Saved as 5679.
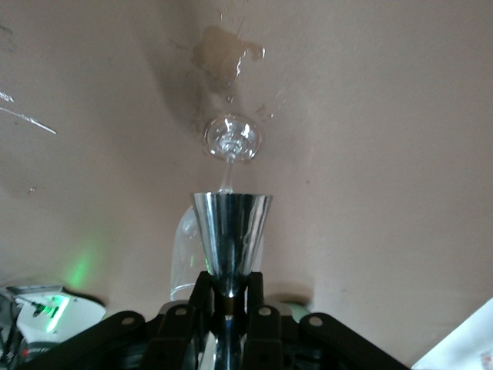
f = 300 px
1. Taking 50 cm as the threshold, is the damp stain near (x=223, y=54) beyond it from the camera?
no
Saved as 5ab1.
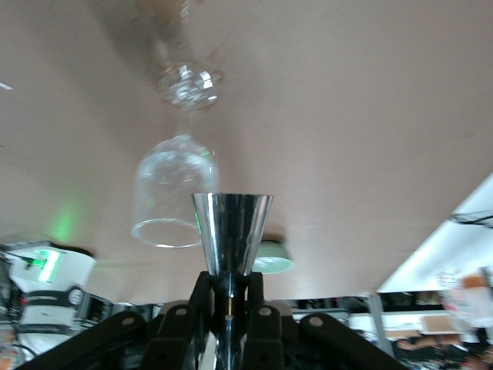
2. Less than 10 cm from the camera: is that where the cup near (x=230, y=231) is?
no
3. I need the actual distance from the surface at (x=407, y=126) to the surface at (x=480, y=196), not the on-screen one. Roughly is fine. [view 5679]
Roughly 18 cm in a straight line.
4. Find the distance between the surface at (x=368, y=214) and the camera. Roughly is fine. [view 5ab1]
The depth is 66 cm.
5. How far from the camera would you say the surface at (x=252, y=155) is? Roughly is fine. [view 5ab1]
The camera is 48 cm from the surface at (x=252, y=155).
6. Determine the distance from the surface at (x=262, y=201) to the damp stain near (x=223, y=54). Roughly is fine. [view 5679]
20 cm
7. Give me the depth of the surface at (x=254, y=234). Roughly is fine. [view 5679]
About 14 cm.
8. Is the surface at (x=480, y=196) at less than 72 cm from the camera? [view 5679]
yes
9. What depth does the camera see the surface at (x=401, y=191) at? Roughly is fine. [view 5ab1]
Estimated at 58 cm.
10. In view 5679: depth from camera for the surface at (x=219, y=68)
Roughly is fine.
Somewhere near 29 cm.
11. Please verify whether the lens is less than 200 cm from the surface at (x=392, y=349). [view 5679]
yes
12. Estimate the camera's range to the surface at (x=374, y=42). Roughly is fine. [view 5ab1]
Maybe 32 cm.
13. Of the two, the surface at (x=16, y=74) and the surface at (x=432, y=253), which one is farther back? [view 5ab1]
That's the surface at (x=432, y=253).
